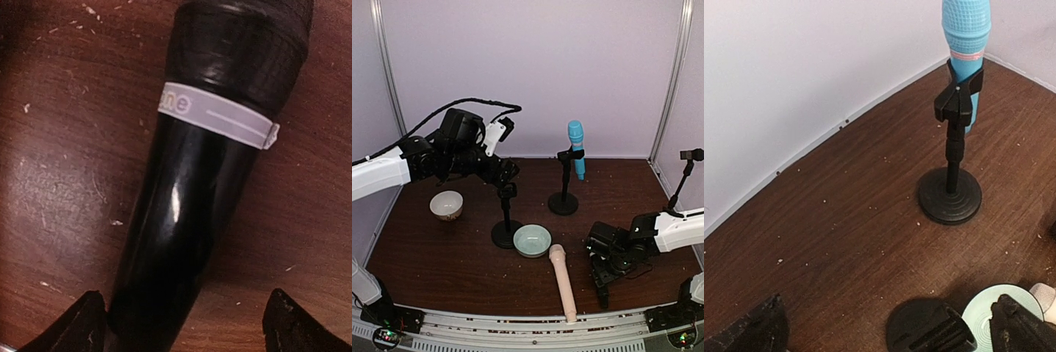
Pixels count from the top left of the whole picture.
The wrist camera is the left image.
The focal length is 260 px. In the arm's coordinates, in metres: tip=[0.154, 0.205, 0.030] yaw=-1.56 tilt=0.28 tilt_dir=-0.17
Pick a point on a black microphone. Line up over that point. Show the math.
Black microphone: pixel (192, 214)
Spot straight below the gripper: (184, 305)
Error right in the picture: about 0.001 m
Error up in the picture: about 0.042 m
Picture right, in the arm's axes = (cos(yaw), sin(yaw)) = (cos(-1.56), sin(-1.56)) = (0.011, -1.000)
Picture up, in the arm's axes = (-sin(yaw), cos(yaw)) = (1.000, 0.011)
Move = error right * picture right + error up * picture up = 0.001 * (0.011, -1.000) + 0.042 * (1.000, 0.011) = (0.042, -0.001) m
New position = tip + move = (0.154, 0.205) + (0.042, -0.001) = (0.196, 0.204) m
Distance to move = sqrt(0.042^2 + (-0.001)^2) = 0.042 m
Lined up already (within 0.02 m)? 0.042 >= 0.02, so no
